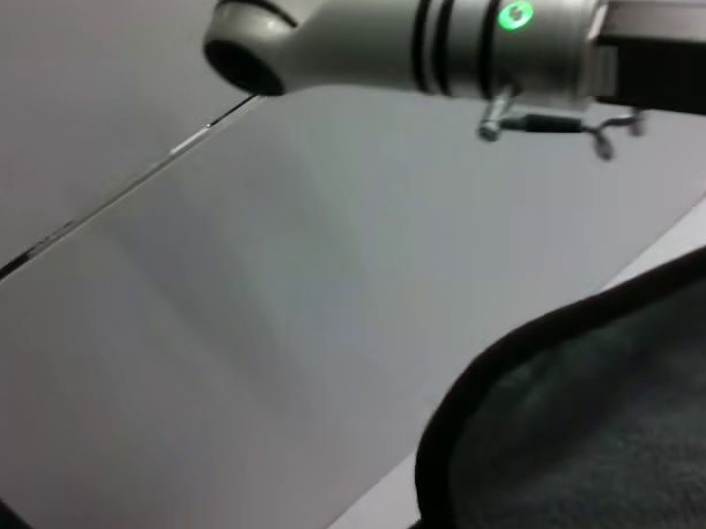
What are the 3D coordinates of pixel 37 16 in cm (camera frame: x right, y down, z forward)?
(-20.8, -16.4, 47.2)

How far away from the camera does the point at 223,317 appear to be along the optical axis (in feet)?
1.956

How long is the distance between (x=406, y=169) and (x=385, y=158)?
0.025m

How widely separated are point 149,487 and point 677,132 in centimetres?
67.6

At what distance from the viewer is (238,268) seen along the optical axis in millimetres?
593

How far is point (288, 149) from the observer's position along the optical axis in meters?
0.590

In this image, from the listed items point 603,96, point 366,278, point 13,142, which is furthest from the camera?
point 366,278

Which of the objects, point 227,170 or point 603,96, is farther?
point 227,170

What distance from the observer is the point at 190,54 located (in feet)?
1.687

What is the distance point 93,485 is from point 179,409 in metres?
0.088

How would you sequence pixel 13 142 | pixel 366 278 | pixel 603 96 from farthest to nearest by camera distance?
pixel 366 278, pixel 13 142, pixel 603 96

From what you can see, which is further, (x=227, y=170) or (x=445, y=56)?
(x=227, y=170)

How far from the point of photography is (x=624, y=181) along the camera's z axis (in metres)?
0.785

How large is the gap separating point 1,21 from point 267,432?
388mm

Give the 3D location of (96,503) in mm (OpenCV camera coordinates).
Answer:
(-208, 194, 579)

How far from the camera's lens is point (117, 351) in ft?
1.842

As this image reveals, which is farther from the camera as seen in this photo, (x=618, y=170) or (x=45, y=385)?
(x=618, y=170)

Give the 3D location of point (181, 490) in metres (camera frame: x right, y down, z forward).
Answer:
(-0.147, 0.195, 0.611)

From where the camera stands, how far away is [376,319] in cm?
66.7

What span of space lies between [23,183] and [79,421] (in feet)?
0.627

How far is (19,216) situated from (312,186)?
0.749ft

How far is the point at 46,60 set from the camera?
1.582 feet

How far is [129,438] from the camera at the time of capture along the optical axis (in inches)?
22.87
